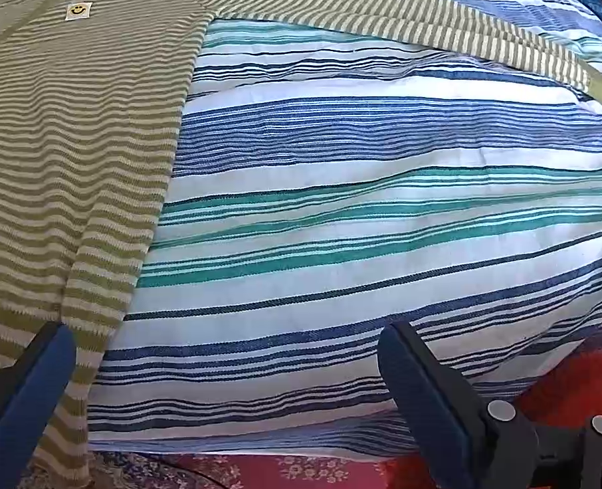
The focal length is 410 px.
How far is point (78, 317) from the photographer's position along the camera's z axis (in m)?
0.151

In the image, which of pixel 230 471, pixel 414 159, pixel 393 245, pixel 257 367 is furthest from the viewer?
pixel 230 471

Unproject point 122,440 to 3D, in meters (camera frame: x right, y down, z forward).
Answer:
(-0.075, 0.090, 0.154)

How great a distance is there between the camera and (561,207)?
0.199 meters

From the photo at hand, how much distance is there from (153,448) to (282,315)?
0.283ft

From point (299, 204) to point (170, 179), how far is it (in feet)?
0.215

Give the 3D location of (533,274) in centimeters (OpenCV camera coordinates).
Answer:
(11.6, 1.7, 17.8)

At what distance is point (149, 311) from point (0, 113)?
0.191m

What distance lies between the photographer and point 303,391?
6.07 inches

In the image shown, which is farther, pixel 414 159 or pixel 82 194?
pixel 414 159

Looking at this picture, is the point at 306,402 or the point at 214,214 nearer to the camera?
the point at 306,402

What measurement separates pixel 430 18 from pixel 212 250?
299 mm

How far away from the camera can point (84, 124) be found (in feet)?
0.673

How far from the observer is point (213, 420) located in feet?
0.501

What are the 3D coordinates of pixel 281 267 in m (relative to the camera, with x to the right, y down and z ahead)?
(-0.008, 0.010, 0.172)

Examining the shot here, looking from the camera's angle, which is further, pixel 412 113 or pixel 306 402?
pixel 412 113

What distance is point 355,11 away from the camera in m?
0.316

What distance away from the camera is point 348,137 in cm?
22.0

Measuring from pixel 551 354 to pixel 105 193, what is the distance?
0.242 meters

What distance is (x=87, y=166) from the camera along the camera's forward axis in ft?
0.611

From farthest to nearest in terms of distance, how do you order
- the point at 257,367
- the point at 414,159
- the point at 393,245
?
the point at 414,159 → the point at 393,245 → the point at 257,367

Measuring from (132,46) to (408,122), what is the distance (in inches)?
8.16

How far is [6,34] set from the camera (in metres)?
0.277
